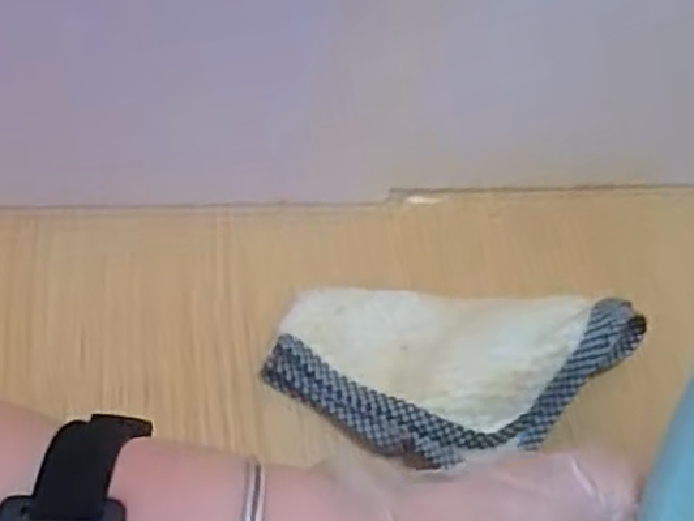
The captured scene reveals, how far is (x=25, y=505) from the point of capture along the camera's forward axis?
266 millimetres

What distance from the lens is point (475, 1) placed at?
1.364 ft

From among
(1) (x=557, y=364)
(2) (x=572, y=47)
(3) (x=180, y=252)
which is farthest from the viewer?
(2) (x=572, y=47)

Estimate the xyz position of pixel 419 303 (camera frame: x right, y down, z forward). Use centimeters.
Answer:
(3.0, 1.8, 39.6)

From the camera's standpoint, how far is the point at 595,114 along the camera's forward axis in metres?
0.486

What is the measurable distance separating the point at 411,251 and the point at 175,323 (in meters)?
0.116

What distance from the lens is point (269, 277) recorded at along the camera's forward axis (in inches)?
16.34

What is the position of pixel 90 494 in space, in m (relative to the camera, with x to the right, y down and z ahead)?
(-0.075, 0.068, 0.273)

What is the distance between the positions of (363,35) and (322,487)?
21.1cm

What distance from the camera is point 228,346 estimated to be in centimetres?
39.2

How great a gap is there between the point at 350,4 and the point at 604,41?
0.438 feet

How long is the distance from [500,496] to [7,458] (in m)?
0.147

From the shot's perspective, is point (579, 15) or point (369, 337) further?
point (579, 15)

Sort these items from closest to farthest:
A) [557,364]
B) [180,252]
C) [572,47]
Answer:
[557,364]
[180,252]
[572,47]

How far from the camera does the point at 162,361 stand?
1.240 ft

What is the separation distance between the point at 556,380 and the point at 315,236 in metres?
0.128

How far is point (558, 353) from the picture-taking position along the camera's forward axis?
1.200 feet

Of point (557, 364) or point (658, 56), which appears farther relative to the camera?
point (658, 56)

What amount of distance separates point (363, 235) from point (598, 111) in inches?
5.53

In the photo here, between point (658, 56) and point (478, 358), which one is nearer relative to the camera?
point (478, 358)

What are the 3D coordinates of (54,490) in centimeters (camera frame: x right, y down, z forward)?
(-8.5, 6.7, 27.2)

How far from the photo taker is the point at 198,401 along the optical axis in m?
0.375

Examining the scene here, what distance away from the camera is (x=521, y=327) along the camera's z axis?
378mm
